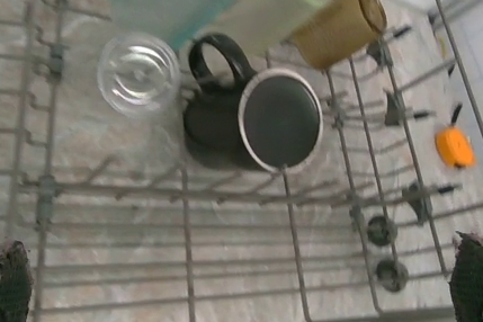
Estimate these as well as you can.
[INFO] fingertip approach distance the dish rack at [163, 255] (cm): 20
[INFO] the dish rack lateral offset from jaws (cm): 6 to the left
[INFO] the black mug fingertip range (cm): 23
